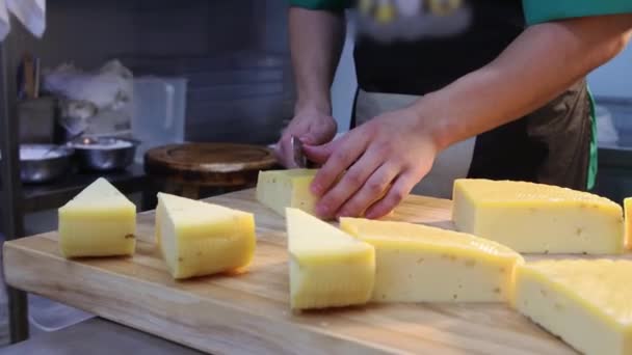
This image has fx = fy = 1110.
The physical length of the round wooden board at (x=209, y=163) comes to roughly 1.1 feet.
